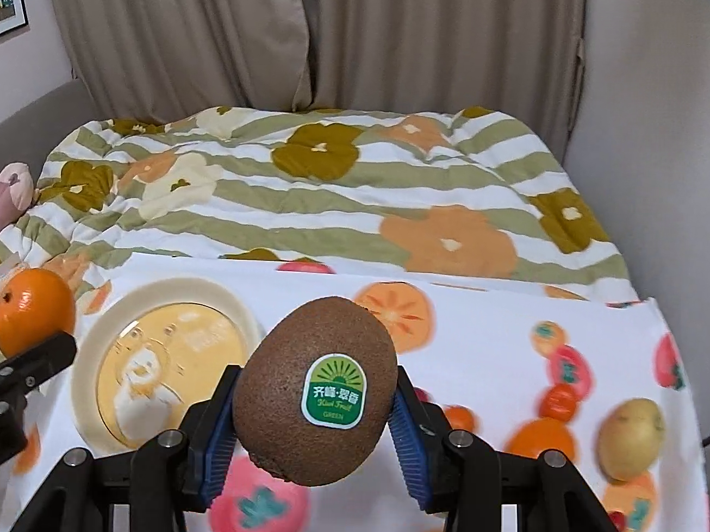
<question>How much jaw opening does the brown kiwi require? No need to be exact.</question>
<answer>5 cm</answer>
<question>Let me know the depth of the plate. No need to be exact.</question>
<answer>29 cm</answer>
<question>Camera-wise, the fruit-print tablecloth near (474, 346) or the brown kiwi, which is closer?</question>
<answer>the brown kiwi</answer>
